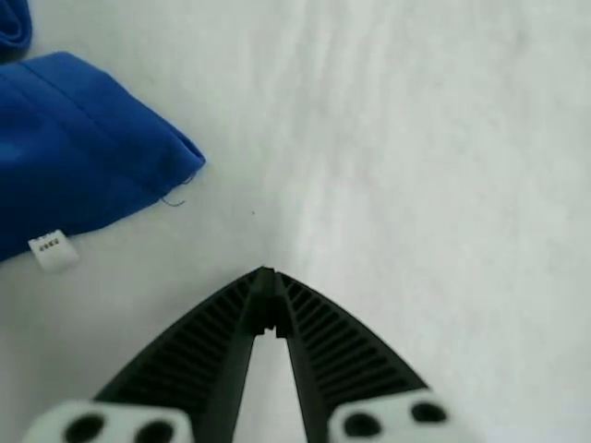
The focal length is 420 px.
Q: What's the z-distance of point (x=401, y=66) from the camera?
A. 21.7 centimeters
B. 4.0 centimeters
C. 12.3 centimeters
D. 7.0 centimeters
A: C
Q: what is distance between point (x=455, y=53) and point (x=159, y=30)
A. 8.9 centimeters
B. 4.2 centimeters
C. 6.1 centimeters
A: A
Q: Measure point (x=355, y=339) to point (x=401, y=66), straight line.
A. 15.2 centimeters
B. 29.2 centimeters
C. 7.9 centimeters
A: C
Q: quick q: point (x=355, y=339) farther from cam than point (x=159, y=30)?
A. Yes
B. No
A: B
Q: Find how much deeper point (x=138, y=22) is than point (x=420, y=423) in this image.
A. 8.4 centimeters
B. 5.5 centimeters
A: B
Q: Along the viewing direction, how far away is point (x=455, y=53)?
A. 6.1 centimeters
B. 12.1 centimeters
A: B
Q: How far apart, point to point, are point (x=474, y=76) and point (x=420, y=423)?
A. 9.6 centimeters
B. 5.3 centimeters
A: A
Q: Where along the depth axis is point (x=474, y=76), counting from the camera?
A. 22.3 centimeters
B. 12.1 centimeters
A: B
